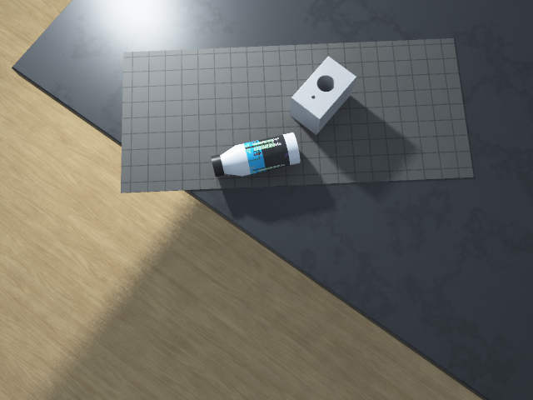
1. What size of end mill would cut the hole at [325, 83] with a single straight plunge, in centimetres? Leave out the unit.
2.5
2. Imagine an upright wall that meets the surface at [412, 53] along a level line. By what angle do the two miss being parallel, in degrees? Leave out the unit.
90
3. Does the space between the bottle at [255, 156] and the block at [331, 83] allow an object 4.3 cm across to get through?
No
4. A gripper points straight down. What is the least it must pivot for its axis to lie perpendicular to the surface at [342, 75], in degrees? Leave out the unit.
0
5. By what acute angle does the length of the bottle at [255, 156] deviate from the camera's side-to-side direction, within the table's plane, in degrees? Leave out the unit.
13
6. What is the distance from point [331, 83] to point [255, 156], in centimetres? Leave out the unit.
15.3
